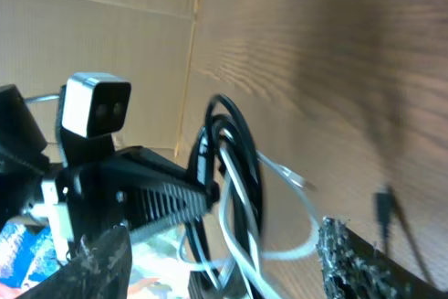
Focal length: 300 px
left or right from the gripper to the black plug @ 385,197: Right
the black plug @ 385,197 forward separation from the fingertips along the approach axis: 4 in
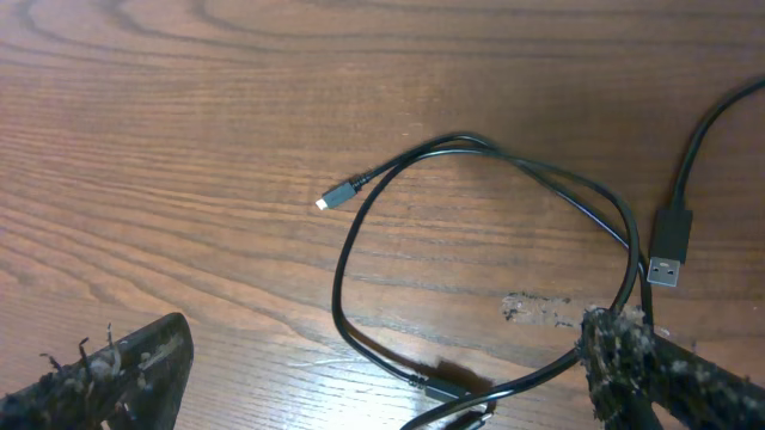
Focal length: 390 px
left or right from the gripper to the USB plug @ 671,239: Right
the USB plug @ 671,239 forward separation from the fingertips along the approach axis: 4 in
